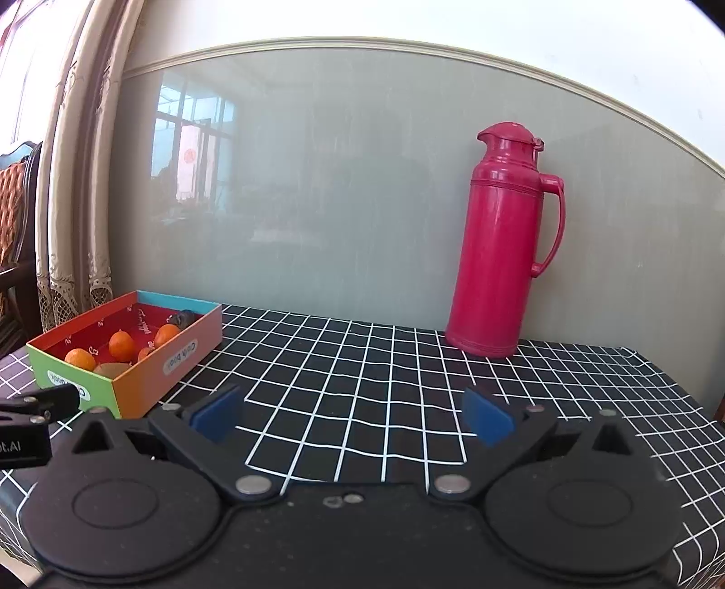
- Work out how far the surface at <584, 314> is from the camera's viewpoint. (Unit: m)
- 0.612 m
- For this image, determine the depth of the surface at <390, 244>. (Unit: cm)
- 62.2 cm
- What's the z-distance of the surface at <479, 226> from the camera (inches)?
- 19.9 in
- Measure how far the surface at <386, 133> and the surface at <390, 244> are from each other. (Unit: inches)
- 8.3 in
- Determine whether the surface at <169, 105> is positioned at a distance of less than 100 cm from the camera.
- yep
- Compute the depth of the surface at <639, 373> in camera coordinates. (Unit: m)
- 0.485 m
